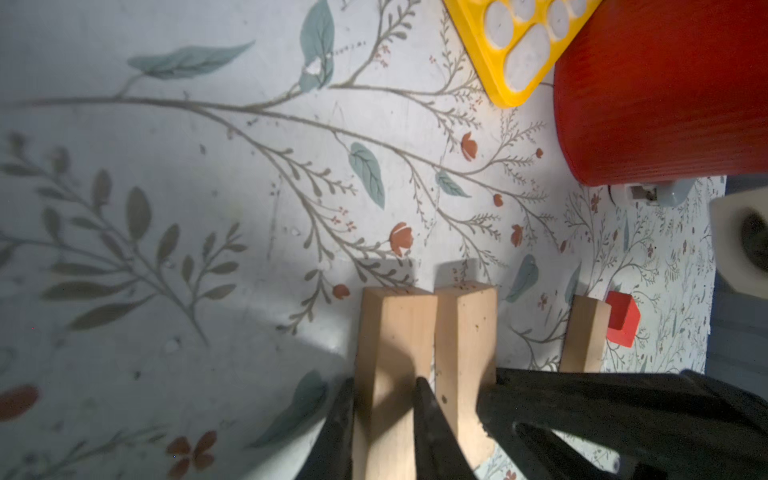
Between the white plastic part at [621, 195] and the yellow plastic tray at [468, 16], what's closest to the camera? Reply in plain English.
Comparing how far the white plastic part at [621, 195] and the yellow plastic tray at [468, 16] are from the camera, the nearer is the yellow plastic tray.

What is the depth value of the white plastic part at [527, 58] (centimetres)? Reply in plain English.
The white plastic part at [527, 58] has a depth from the camera of 12.4 cm.

